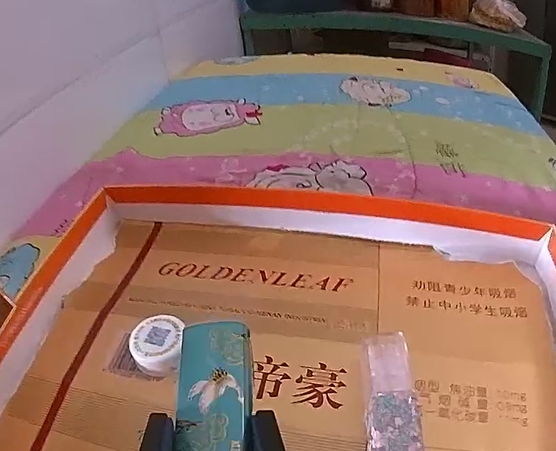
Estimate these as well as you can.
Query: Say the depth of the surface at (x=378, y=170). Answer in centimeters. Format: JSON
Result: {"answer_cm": 33.9}
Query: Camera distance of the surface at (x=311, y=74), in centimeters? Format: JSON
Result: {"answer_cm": 56.7}
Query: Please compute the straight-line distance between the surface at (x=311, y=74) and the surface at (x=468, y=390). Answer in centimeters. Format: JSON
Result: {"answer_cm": 48.5}
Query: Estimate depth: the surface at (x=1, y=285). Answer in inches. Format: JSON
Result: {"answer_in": 9.9}
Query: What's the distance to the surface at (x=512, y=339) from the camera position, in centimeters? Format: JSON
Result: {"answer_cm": 19.7}
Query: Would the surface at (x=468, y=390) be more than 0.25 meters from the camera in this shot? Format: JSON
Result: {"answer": false}
